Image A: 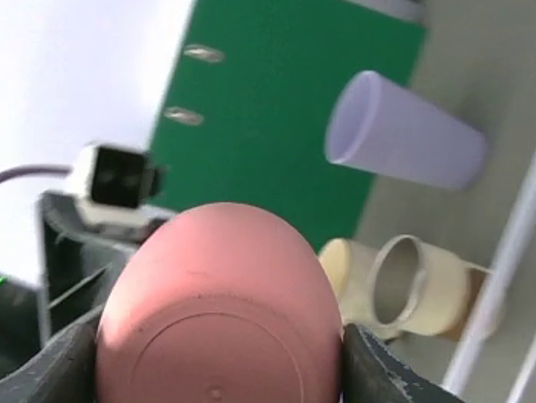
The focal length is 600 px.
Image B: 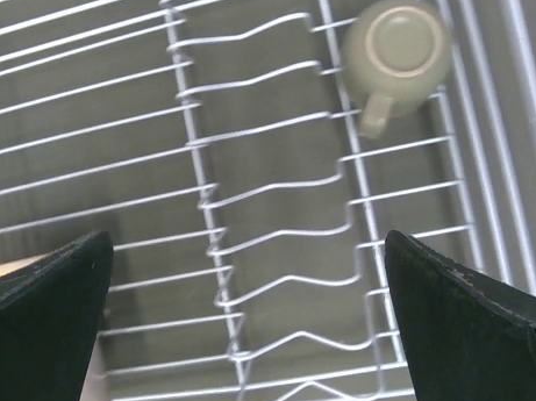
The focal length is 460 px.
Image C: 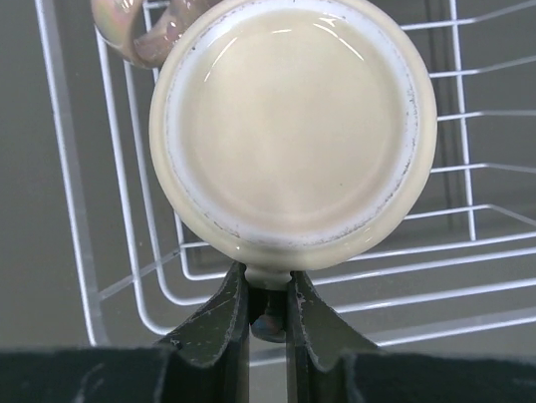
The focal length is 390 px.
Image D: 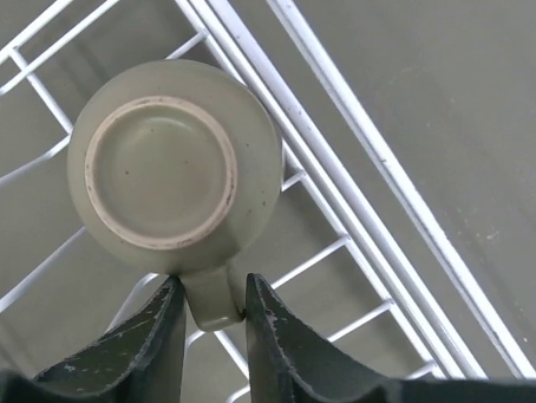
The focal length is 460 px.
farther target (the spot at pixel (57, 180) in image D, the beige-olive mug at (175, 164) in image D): The spot at pixel (57, 180) in image D.
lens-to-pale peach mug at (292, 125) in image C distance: 10.4 cm.
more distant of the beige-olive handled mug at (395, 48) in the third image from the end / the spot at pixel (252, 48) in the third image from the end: The spot at pixel (252, 48) in the third image from the end.
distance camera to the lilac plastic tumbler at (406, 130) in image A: 53.3 cm.
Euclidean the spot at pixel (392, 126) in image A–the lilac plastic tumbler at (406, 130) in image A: 1.5 cm.
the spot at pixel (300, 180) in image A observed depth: 76.4 cm.
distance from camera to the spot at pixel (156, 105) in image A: 80.7 cm.
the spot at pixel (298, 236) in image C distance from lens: 10.3 cm.
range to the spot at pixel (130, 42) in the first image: 79.2 cm.
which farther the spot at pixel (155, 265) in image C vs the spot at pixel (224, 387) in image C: The spot at pixel (155, 265) in image C.
